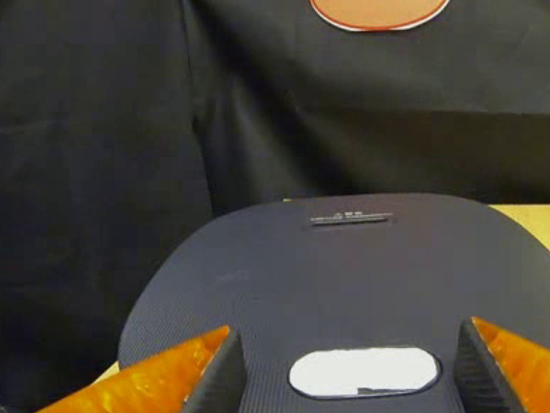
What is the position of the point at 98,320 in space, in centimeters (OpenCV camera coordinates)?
(-39.9, 29.2, 92.0)

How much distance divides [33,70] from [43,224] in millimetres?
326

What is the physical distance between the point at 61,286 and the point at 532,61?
99.2 cm

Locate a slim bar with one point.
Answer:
(349,218)

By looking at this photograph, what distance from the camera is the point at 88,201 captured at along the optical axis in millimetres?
856

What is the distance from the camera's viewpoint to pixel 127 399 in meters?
0.11

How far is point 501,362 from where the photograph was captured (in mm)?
116

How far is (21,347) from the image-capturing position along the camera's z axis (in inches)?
31.89

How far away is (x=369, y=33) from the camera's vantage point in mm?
687

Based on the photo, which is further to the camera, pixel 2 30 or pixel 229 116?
pixel 229 116

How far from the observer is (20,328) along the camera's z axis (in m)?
0.81

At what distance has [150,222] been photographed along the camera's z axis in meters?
0.96

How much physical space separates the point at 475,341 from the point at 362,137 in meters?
0.65

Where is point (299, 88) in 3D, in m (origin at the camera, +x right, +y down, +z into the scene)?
(0.039, -0.233, 0.760)

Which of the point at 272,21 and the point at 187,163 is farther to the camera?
the point at 187,163

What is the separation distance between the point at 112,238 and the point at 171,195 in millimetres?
173

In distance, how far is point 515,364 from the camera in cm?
11.4
